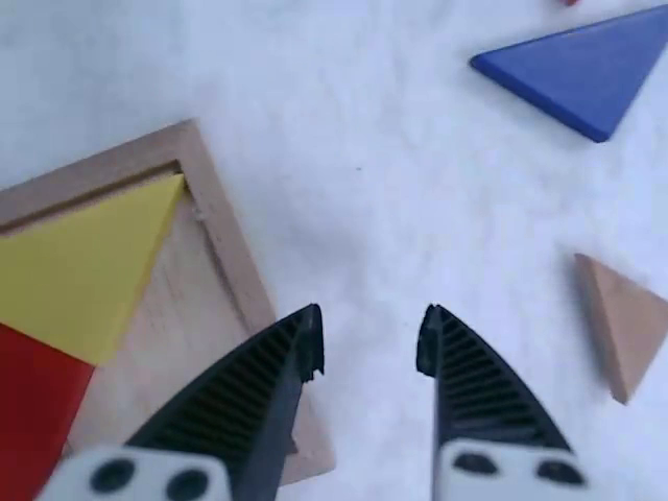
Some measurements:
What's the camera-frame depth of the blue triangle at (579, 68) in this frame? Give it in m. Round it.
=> 0.16 metres
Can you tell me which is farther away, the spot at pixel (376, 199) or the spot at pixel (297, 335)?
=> the spot at pixel (376, 199)
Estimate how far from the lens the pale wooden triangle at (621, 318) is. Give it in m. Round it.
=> 0.16 metres
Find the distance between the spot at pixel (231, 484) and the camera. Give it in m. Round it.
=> 0.07 metres
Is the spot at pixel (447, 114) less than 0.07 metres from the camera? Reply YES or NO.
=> NO
